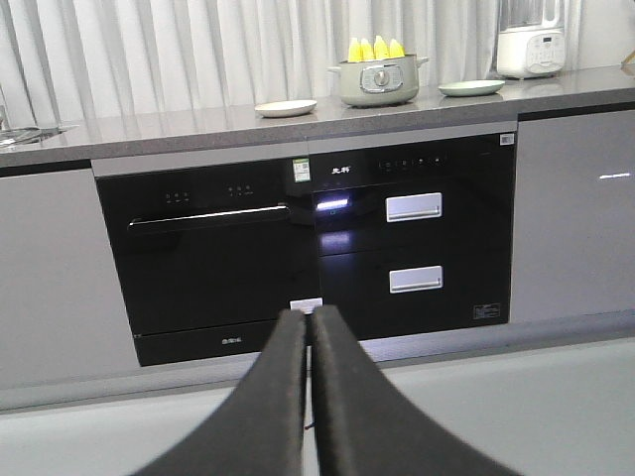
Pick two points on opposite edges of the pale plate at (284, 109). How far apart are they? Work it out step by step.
Physical size ≈ 17.9 cm
Opposite edges: (255, 109), (314, 109)
Size in the image = 314 - 255 = 59 px
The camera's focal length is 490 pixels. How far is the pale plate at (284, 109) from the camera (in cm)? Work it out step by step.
Distance from the camera = focal length * physical size / size in the image = 490 * 17.9 / 59 = 148.7 cm
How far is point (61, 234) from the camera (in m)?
1.380
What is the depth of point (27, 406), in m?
1.575
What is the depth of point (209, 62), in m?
1.865
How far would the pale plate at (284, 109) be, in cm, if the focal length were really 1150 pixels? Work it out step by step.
Distance from the camera = focal length * physical size / size in the image = 1150 * 17.9 / 59 = 348.9 cm
